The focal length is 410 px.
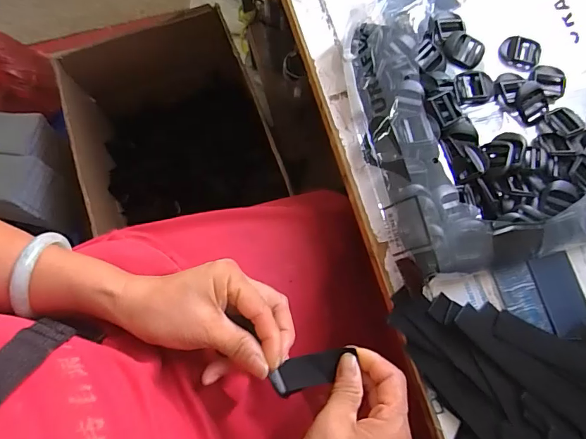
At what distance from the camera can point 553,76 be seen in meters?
0.404

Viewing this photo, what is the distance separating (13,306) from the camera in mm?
299

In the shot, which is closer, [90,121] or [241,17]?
[90,121]

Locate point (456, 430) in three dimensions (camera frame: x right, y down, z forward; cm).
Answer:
(12.7, 16.4, 31.9)

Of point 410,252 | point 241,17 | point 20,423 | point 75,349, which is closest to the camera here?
point 20,423

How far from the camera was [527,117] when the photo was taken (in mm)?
400

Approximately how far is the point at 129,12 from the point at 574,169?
1359 millimetres

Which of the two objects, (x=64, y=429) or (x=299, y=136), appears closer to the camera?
(x=64, y=429)

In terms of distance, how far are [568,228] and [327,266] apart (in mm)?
214

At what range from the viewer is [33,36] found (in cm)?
132.6

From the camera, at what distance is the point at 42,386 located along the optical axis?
239 mm

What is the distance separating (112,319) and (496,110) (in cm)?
38.8

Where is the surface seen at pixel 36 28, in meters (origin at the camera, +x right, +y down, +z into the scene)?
(-0.829, -0.617, 1.331)

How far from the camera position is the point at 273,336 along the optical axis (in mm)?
304

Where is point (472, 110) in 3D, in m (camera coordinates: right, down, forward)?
(0.174, -0.106, 0.400)

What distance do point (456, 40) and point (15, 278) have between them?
44.0 centimetres

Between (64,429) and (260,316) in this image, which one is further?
(260,316)

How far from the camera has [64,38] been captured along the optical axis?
130.1cm

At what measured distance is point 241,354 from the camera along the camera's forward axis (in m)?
0.300

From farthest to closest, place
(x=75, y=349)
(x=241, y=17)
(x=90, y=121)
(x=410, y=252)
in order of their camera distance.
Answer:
1. (x=241, y=17)
2. (x=90, y=121)
3. (x=410, y=252)
4. (x=75, y=349)

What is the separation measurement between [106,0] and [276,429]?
57.08 inches

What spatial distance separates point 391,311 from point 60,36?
4.756 ft

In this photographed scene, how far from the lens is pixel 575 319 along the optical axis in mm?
347
